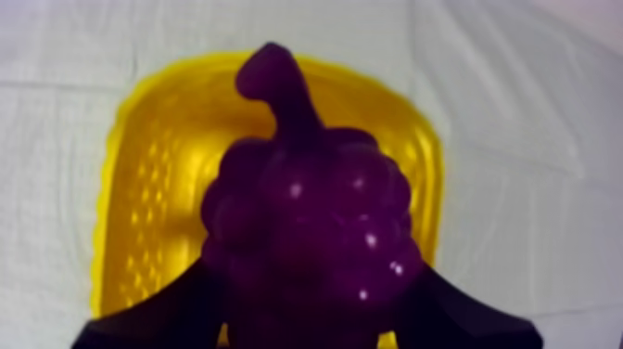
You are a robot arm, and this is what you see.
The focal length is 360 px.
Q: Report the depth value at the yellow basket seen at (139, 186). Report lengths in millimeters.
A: 168 mm.
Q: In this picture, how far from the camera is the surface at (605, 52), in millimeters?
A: 402 mm.
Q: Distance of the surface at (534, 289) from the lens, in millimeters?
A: 338 mm.
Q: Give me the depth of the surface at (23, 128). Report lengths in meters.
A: 0.233 m.
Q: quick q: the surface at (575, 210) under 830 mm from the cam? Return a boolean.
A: True
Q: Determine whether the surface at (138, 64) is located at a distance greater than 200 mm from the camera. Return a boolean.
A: True
